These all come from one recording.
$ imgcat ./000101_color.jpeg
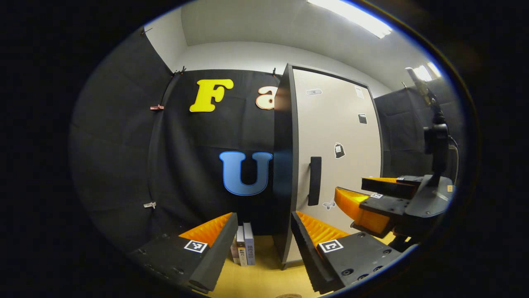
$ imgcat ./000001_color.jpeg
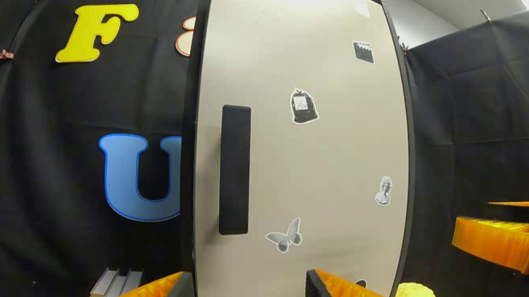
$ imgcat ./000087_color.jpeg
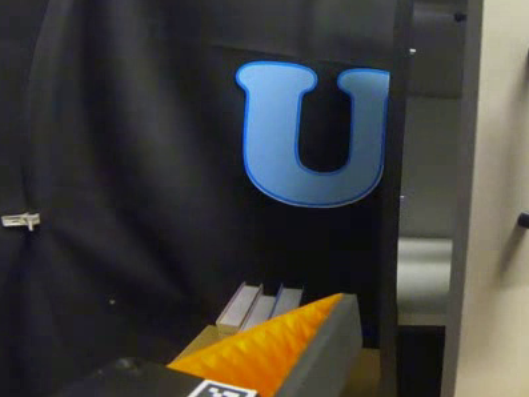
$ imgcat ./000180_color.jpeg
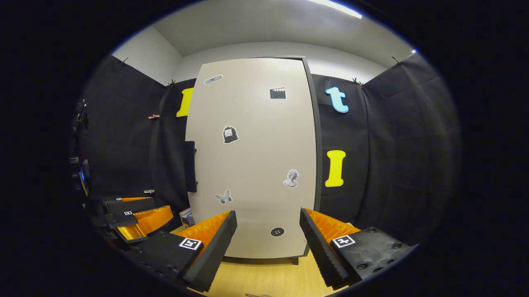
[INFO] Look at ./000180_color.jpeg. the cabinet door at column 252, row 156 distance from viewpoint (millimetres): 298
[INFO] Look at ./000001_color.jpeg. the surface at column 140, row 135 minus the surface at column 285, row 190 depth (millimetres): 407
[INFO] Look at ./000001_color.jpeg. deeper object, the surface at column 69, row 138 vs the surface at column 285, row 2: surface at column 69, row 138
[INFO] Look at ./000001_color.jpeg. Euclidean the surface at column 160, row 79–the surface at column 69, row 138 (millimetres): 383
